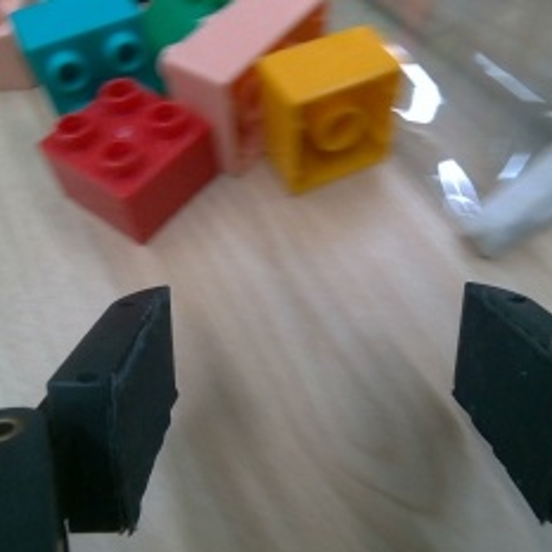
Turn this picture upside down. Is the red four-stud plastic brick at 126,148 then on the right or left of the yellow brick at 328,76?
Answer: right
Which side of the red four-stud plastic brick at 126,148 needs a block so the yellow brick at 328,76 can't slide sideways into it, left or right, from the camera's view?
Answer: right
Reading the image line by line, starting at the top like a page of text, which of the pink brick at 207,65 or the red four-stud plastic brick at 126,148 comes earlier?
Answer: the pink brick
